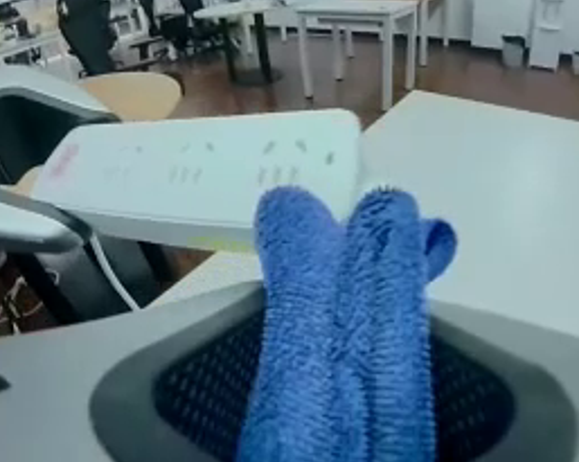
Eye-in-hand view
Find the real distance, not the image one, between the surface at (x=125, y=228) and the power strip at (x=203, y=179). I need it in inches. 1.9
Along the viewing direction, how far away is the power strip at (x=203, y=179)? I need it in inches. 5.1
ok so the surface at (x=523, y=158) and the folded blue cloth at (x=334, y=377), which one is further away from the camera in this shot surface at (x=523, y=158)
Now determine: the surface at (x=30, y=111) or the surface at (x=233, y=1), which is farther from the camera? surface at (x=233, y=1)
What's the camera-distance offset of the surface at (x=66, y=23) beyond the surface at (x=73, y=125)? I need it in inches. 50.9
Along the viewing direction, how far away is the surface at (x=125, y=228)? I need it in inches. 5.9
